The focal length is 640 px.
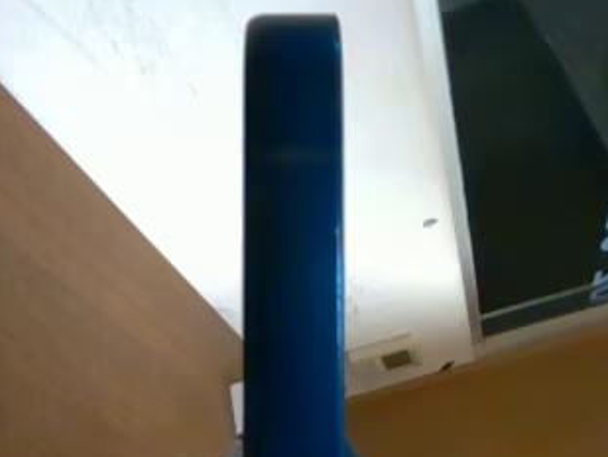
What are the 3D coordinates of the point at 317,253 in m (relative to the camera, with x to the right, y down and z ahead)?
(0.001, 0.003, 0.068)

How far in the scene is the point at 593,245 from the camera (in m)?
1.076

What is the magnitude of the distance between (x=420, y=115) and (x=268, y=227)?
64.8cm

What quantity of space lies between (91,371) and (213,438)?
0.870ft

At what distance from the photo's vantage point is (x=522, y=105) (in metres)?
0.754

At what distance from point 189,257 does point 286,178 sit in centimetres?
76.4

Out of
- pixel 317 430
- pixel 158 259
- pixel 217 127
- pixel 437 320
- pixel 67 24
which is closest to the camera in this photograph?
pixel 317 430

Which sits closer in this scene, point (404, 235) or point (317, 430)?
point (317, 430)

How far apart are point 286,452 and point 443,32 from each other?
2.069ft

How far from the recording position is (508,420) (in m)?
1.204

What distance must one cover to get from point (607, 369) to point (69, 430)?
41.13 inches

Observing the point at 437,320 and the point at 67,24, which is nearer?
the point at 67,24

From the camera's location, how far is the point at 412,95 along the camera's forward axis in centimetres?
66.5

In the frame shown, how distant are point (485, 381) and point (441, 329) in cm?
20.6

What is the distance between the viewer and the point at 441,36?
0.625 metres

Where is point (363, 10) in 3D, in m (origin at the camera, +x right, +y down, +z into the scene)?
(0.052, -0.192, 0.570)

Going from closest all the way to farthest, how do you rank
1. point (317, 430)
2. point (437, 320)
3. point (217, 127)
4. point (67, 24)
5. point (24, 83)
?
point (317, 430) < point (67, 24) < point (24, 83) < point (217, 127) < point (437, 320)

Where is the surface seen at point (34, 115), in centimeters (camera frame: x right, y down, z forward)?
(-24.9, -10.4, 59.0)

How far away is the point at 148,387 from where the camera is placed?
645 millimetres

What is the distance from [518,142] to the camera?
31.72 inches

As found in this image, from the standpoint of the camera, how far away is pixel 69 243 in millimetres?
581

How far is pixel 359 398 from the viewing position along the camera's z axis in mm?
1322

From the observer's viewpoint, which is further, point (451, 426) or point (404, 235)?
point (451, 426)
